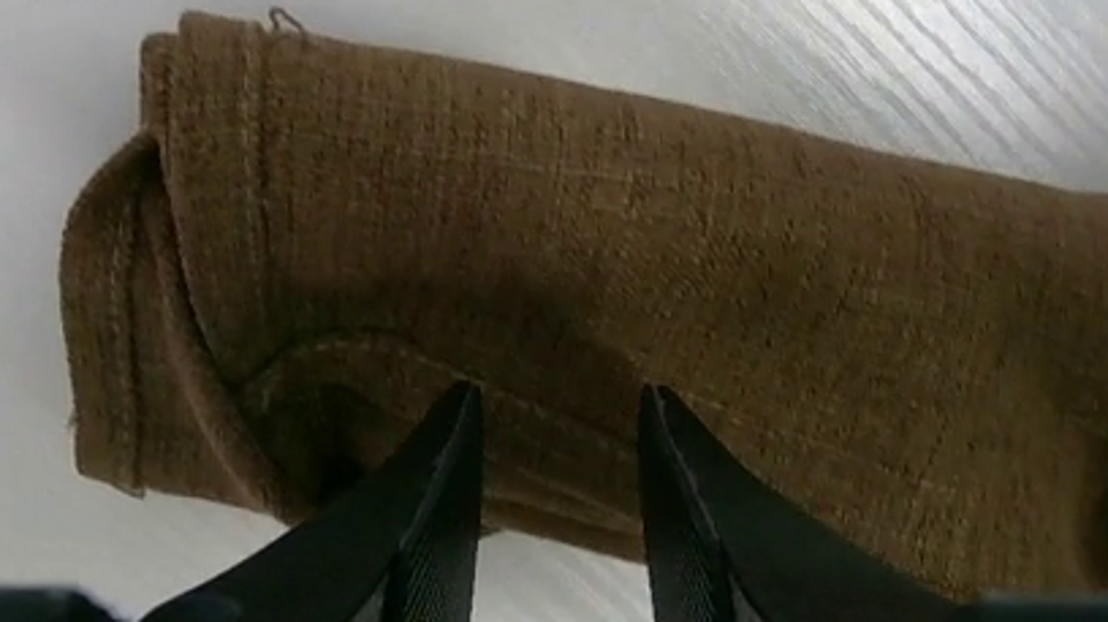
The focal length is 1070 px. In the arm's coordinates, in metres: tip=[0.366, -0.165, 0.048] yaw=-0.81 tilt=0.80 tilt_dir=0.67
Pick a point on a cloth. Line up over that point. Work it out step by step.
Cloth: pixel (968, 362)
Spot straight below the gripper: (548, 394)
Gap right in the picture: about 0.068 m
Gap up in the picture: about 0.004 m
Picture right, in the arm's axes = (cos(yaw), sin(yaw)) = (cos(-0.81), sin(-0.81)) = (0.689, -0.724)
Picture up, in the arm's axes = (-sin(yaw), cos(yaw)) = (0.724, 0.689)
Move = gap right * picture right + gap up * picture up = 0.068 * (0.689, -0.724) + 0.004 * (0.724, 0.689) = (0.050, -0.046) m
Goal = tip + move = (0.366, -0.165) + (0.050, -0.046) = (0.416, -0.211) m
Distance to move = sqrt(0.050^2 + (-0.046)^2) = 0.068 m
Lined up before moving (within 0.02 m)? 0.068 >= 0.02, so no
